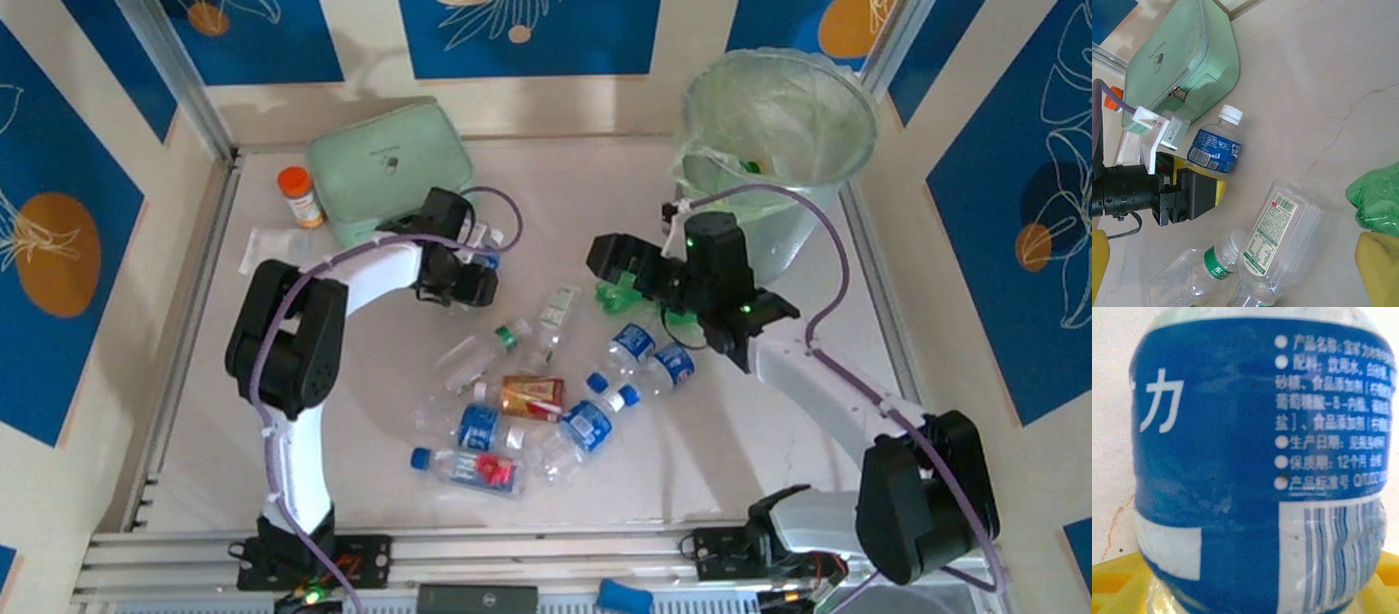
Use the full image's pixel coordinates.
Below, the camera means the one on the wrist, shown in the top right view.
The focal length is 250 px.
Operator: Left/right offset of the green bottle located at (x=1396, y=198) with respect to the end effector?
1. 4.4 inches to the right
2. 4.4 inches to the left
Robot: 1.
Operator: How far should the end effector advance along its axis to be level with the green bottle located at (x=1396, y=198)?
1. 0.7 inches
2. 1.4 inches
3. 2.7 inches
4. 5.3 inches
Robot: 3.
